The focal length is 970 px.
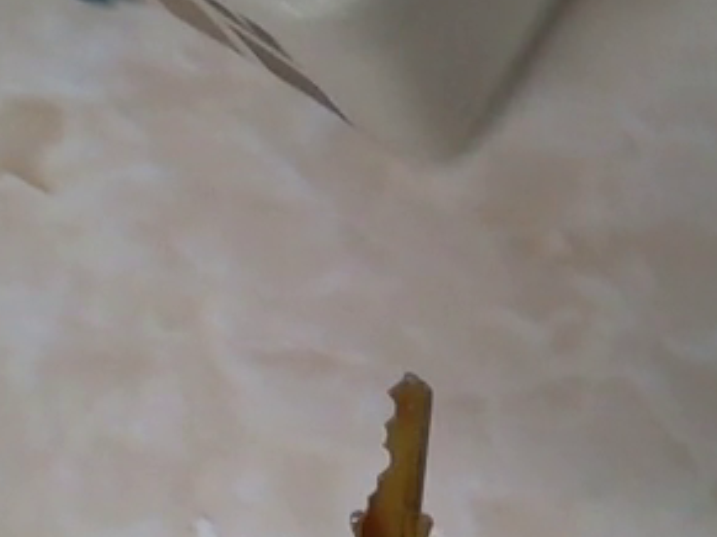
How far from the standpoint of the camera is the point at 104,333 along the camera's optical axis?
25.5 cm

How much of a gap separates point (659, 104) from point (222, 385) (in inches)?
4.89

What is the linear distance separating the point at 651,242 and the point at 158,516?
0.442 feet

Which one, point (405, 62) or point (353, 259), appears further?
point (353, 259)

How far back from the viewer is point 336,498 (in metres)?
0.225

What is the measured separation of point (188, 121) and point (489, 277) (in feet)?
0.308

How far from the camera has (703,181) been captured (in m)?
0.217

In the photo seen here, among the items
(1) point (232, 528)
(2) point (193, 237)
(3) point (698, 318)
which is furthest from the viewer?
(2) point (193, 237)

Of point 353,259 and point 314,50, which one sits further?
point 353,259

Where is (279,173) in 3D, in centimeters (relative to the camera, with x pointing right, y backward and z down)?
(-2.0, -25.1, -2.4)

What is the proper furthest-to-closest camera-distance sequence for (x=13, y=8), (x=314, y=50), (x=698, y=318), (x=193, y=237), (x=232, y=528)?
(x=13, y=8) > (x=193, y=237) > (x=232, y=528) > (x=698, y=318) > (x=314, y=50)

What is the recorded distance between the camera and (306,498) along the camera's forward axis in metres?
0.227

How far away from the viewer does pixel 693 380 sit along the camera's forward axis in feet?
0.679

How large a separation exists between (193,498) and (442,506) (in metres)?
0.062

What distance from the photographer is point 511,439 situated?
0.216 meters

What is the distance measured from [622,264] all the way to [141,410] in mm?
124

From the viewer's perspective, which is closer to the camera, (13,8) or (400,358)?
(400,358)

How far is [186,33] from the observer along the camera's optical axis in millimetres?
270

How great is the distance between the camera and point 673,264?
0.703 ft

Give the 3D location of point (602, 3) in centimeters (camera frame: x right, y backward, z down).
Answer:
(5.9, -23.5, -6.4)

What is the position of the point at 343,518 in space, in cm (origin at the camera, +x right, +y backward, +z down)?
(-0.3, -22.3, 5.8)

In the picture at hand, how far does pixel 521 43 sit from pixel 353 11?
0.230 feet

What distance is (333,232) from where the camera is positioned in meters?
0.242
